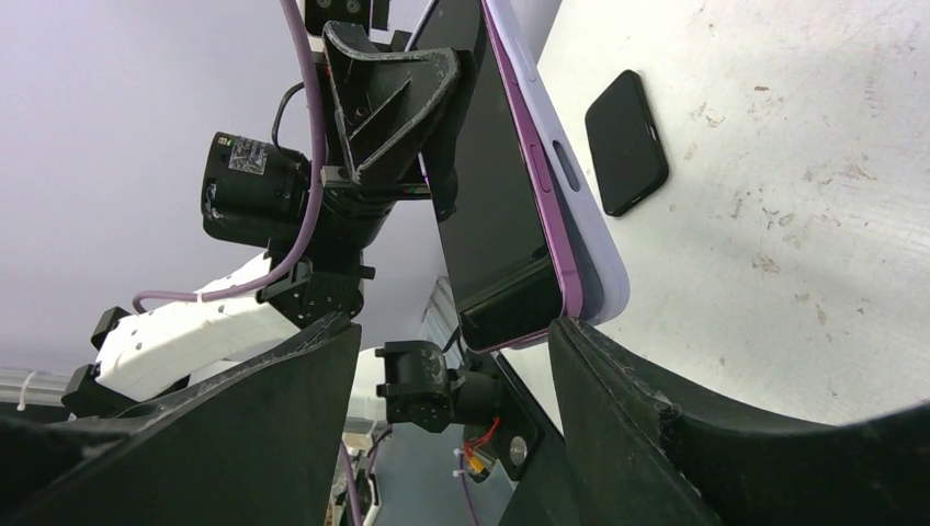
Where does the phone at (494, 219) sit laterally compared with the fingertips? right: 1.5 centimetres
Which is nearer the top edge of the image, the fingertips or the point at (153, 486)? the fingertips
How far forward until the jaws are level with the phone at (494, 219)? 4.3 centimetres
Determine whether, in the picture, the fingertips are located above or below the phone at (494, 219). below
